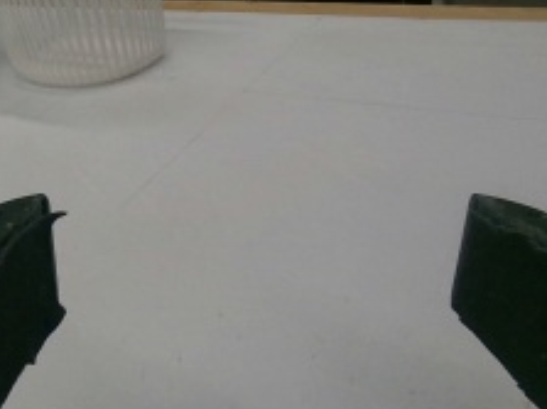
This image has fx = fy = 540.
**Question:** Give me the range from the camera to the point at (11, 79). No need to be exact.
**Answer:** around 40 cm

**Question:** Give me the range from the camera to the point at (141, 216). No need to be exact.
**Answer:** around 24 cm

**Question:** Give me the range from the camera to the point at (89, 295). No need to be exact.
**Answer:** around 20 cm

